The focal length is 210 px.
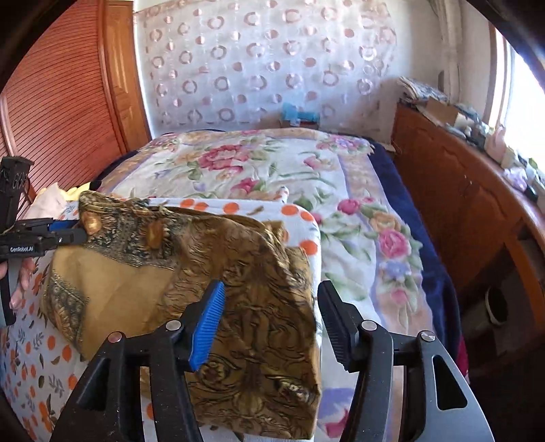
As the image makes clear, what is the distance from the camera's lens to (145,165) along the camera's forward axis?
90.0 centimetres

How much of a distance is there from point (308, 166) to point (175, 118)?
1691 millimetres

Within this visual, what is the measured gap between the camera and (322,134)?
44.44 inches

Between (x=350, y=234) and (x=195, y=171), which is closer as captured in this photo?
(x=350, y=234)

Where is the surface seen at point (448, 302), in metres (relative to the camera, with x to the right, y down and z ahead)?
(0.487, 0.199, 0.416)

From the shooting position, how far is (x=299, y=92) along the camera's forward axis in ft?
5.015

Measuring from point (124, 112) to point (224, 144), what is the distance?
1359mm

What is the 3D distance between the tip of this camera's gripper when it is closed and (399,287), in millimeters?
489

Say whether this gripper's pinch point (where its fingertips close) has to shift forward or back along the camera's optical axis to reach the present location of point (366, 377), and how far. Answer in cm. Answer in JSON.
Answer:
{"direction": "back", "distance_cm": 8.0}

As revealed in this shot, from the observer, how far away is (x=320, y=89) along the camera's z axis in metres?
1.476

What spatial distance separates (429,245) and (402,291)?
235mm

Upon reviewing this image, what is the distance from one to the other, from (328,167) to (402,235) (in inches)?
17.49

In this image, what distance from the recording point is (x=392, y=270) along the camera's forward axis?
1.687 ft

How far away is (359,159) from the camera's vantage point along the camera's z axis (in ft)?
3.116

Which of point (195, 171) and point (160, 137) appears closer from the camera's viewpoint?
point (195, 171)

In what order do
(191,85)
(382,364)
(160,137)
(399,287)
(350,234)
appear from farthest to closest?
(191,85), (160,137), (350,234), (399,287), (382,364)

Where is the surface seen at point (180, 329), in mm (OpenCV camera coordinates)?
(-37, 39, 73)

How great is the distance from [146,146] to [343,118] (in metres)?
1.559

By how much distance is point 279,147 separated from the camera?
1.020 metres

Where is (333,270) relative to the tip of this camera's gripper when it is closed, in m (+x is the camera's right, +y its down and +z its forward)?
(0.152, 0.063, 0.392)

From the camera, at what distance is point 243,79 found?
1.490 meters

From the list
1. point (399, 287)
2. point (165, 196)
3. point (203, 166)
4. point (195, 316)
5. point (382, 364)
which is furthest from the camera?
point (203, 166)

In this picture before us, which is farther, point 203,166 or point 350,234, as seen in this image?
point 203,166

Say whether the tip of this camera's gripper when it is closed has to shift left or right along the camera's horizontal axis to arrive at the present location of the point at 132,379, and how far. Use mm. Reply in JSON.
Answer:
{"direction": "left", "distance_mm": 53}

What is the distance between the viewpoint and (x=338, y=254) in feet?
1.830

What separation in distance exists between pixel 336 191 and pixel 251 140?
59.6 centimetres

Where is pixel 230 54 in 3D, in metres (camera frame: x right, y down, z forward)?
(-0.355, -1.492, 1.315)
